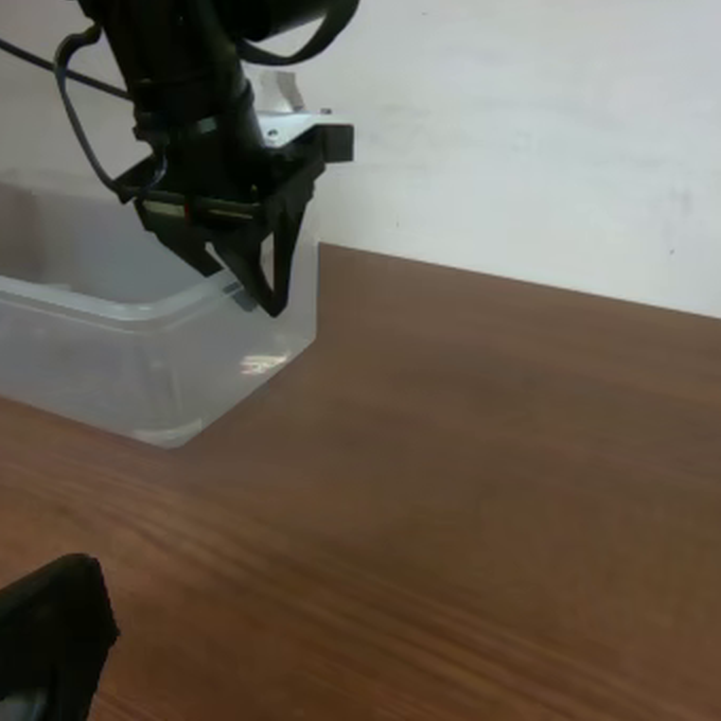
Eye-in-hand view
Q: How far ahead of your fingertips is the container at 92,331, counting only the way the gripper faces (cm)? Digits only.
A: 27.6
Q: Would you say the container at 92,331 is left or right of the gripper?
A: left
